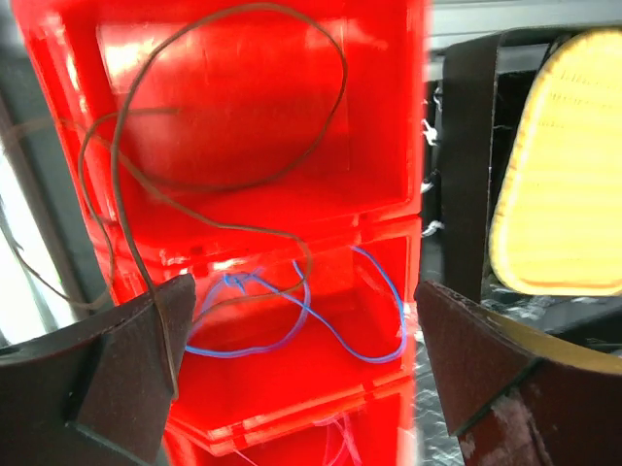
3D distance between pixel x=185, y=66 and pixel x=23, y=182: 11.5 cm
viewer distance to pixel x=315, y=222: 19.6 cm
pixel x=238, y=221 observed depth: 20.2 cm
